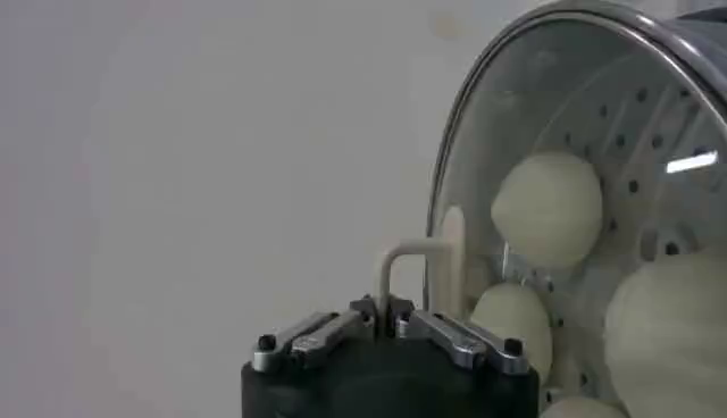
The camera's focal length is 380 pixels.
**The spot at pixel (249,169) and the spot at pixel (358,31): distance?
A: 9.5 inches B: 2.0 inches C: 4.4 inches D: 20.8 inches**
A

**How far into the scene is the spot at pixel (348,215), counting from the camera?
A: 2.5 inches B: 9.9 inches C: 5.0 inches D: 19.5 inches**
D

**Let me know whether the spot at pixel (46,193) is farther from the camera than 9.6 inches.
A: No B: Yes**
B

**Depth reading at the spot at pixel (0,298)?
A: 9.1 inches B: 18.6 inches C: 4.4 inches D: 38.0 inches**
B

